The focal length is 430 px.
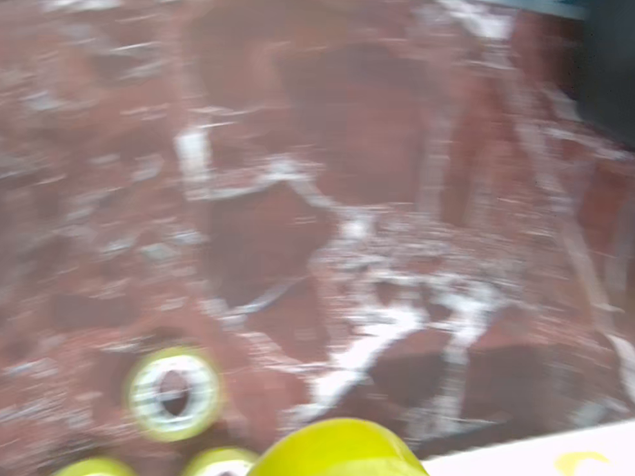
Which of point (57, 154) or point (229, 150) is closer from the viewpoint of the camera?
point (57, 154)

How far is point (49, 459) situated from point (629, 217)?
481 mm

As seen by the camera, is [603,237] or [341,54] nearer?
[341,54]

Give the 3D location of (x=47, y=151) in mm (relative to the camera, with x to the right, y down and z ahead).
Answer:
(-160, -48, 244)

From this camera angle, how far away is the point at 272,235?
0.931 ft

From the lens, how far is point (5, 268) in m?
0.215

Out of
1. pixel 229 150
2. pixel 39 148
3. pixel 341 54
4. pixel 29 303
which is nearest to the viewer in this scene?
pixel 29 303

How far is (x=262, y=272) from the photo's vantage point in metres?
0.273

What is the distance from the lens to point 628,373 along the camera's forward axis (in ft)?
1.203

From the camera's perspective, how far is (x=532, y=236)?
0.373 metres

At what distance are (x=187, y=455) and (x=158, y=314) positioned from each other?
0.249 ft

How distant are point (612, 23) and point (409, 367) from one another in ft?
1.121

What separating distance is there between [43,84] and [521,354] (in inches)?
14.39

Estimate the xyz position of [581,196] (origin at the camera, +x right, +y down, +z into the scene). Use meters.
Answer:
(0.221, -0.030, 0.409)

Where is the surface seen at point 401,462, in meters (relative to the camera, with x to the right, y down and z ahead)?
(0.017, 0.044, 0.089)

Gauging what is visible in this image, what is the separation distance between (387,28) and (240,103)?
15.0 cm

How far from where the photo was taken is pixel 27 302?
214mm

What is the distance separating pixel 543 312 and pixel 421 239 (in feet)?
0.369

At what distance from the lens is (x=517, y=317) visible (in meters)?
0.342

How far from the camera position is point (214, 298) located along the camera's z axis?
0.838 feet

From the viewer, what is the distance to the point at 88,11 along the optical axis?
283 mm

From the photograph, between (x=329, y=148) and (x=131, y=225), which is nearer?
(x=131, y=225)

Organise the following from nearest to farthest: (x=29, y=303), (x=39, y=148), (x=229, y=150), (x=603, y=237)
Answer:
(x=29, y=303) → (x=39, y=148) → (x=229, y=150) → (x=603, y=237)
